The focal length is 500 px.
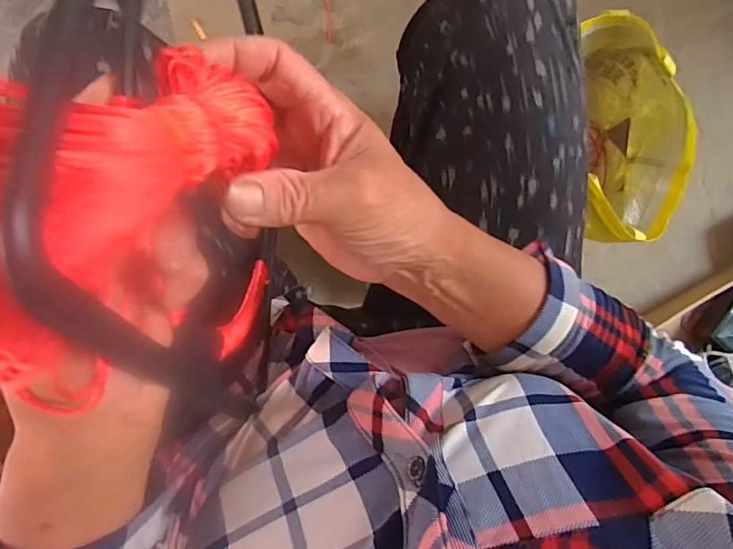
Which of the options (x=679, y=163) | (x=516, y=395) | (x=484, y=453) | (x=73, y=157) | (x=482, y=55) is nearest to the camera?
(x=73, y=157)

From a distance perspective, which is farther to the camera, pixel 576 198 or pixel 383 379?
pixel 576 198

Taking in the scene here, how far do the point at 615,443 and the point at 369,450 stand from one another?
13.7 centimetres

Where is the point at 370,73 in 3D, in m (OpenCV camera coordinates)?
(0.010, -0.329, 0.820)

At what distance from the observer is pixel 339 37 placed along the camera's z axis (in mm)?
815

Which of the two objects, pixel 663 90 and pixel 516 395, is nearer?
pixel 516 395

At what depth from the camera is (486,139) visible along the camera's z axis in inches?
16.33

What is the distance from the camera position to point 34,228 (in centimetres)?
14.0

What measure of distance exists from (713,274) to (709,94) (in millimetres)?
317

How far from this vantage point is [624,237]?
2.045 feet

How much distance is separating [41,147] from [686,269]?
0.923 meters

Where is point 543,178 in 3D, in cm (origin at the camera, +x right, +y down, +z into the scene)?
(14.7, -7.9, 40.4)

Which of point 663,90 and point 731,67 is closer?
point 663,90

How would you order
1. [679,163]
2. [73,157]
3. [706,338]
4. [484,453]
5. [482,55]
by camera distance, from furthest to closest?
[706,338] > [679,163] > [482,55] > [484,453] > [73,157]

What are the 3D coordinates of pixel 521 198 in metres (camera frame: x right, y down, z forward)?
(0.130, -0.063, 0.407)

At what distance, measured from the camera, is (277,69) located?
228mm

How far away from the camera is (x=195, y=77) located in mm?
197

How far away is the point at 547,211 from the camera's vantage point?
0.407 metres

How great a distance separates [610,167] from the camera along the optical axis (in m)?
0.807

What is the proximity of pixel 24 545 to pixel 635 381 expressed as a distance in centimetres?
33.9

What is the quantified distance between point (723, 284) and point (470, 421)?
71.9 cm

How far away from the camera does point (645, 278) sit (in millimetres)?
836

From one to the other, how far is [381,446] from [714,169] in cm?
83.8
